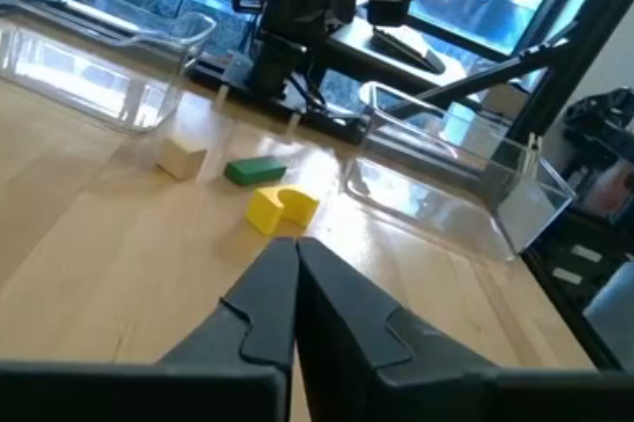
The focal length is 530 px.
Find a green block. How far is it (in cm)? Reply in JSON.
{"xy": [261, 170], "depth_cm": 54.9}
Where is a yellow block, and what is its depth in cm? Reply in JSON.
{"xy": [279, 202], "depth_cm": 45.9}
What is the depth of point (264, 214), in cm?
46.3
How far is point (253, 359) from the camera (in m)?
0.059
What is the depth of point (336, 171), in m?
0.661
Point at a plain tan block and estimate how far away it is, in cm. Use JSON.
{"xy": [181, 157], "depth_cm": 48.6}
